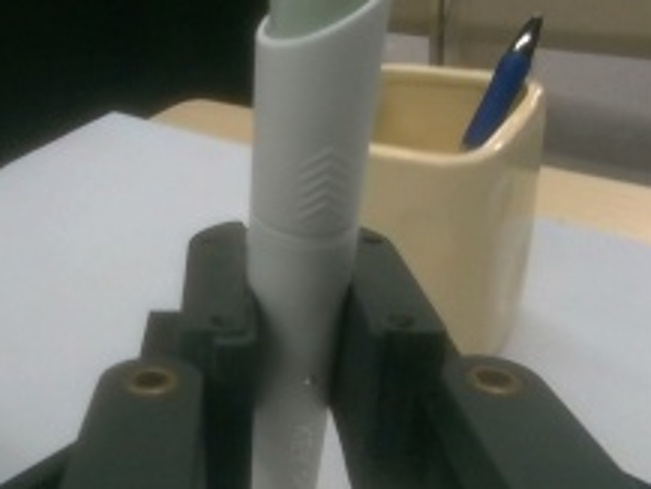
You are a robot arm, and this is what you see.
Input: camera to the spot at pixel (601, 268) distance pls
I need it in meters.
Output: 0.352 m.
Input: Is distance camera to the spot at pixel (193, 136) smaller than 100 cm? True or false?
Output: True.
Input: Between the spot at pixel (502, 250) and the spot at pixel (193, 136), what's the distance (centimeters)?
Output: 33.0 cm.
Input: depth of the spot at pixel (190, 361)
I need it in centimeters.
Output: 7.5 cm.
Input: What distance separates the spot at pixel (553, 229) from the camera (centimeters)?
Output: 38.3 cm.
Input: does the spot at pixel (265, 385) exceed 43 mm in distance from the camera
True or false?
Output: True.
